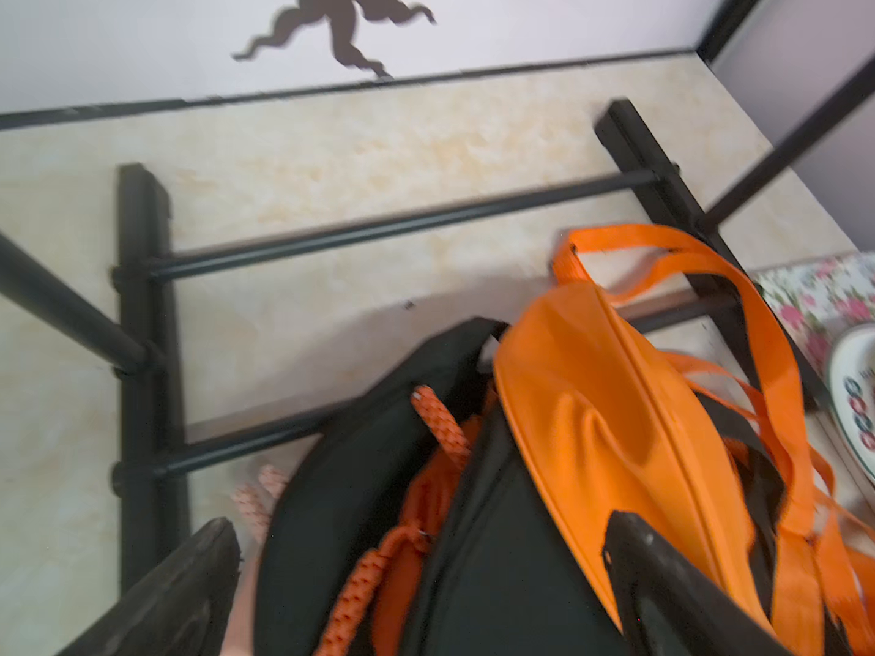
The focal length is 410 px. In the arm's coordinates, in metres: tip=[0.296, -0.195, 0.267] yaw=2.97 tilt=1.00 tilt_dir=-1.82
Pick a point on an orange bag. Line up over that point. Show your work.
Orange bag: at (621, 445)
Where the gripper would land: (385, 557)
Gap right in the image ≈ 0.112 m
Gap up in the image ≈ 0.044 m
Image right, in the arm's axes = (cos(yaw), sin(yaw)) = (cos(2.97), sin(2.97)) = (-0.985, 0.171)
Image up, in the arm's axes = (-sin(yaw), cos(yaw)) = (-0.171, -0.985)
Move = gap right · image right + gap up · image up = 0.112 · (-0.985, 0.171) + 0.044 · (-0.171, -0.985) = (-0.118, -0.024) m
Goal = tip + move = (0.296, -0.195) + (-0.118, -0.024) = (0.178, -0.219) m
Length of the move = √((-0.118)² + (-0.024)²) = 0.120 m
Lined up already (within 0.02 m)? 0.120 ≥ 0.02, so no
